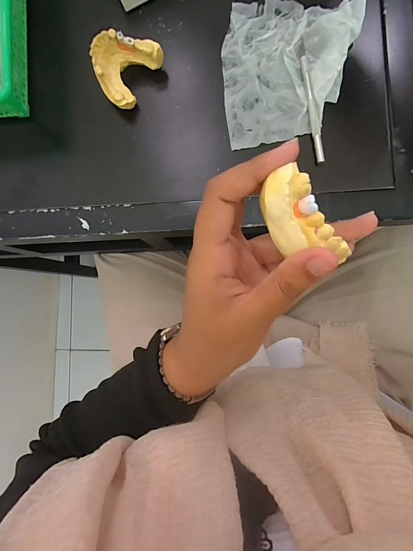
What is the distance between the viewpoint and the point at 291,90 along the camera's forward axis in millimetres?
304

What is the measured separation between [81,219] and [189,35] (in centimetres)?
23.9

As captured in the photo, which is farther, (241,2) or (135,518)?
(241,2)

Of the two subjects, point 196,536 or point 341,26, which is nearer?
point 196,536

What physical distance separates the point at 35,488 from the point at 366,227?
252mm

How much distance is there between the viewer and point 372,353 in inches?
14.33

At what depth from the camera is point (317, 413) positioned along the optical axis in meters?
0.189

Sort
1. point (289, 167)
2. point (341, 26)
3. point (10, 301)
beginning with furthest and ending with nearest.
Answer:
point (10, 301)
point (341, 26)
point (289, 167)

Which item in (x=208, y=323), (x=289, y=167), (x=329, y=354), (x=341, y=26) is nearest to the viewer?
(x=289, y=167)

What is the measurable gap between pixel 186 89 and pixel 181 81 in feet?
0.037

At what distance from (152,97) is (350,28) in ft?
0.703

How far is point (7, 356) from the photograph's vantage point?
816mm

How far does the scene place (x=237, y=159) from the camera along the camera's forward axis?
310 mm

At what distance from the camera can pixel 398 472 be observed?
0.490 feet

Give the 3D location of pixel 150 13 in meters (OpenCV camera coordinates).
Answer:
(-0.063, -0.296, 0.323)

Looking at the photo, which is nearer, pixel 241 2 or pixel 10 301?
pixel 241 2

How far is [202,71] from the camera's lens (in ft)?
1.038

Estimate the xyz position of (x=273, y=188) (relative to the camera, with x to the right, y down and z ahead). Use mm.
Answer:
(30, -40, 130)

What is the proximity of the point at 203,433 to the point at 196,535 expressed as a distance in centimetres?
4.9

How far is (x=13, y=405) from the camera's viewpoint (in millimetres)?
827

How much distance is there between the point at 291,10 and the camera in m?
0.307

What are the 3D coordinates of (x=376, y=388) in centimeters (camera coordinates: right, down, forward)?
(21.1, 14.0, 35.4)
